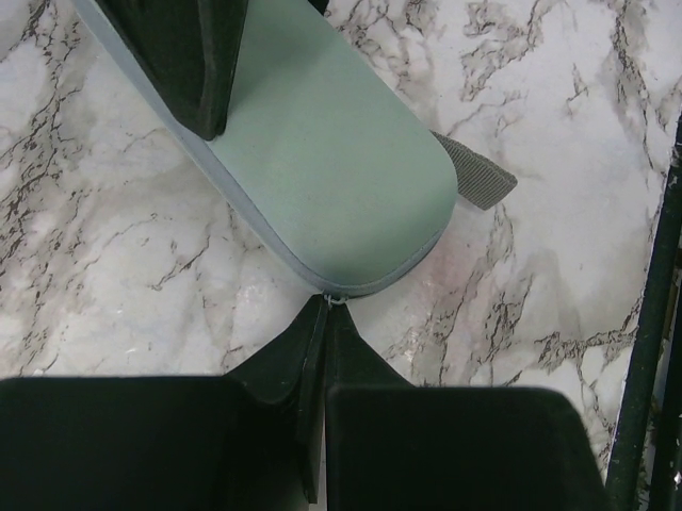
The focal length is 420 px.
> What's the range from the camera to the point at (410, 223)? Answer in a sentence.
Its depth is about 12.6 centimetres.
> How far would I have to move to get from the point at (639, 92) to the point located at (319, 160) in a straight line? Tell me briefly.
Roughly 21.3 centimetres.
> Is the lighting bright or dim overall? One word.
Bright
> From the camera, how far is the point at (319, 21)? Tell me briefly.
About 14.0 centimetres.
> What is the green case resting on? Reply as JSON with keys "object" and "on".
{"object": "green case", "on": "marble-patterned surface"}
> What depth does the camera see the point located at (319, 160) at? Answer in a sentence.
It's roughly 12.4 centimetres from the lens.
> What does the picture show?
Black gripper fingers pinch the end of a pale green case with grey trim and a grey fabric tab, on a white marble-patterned surface.
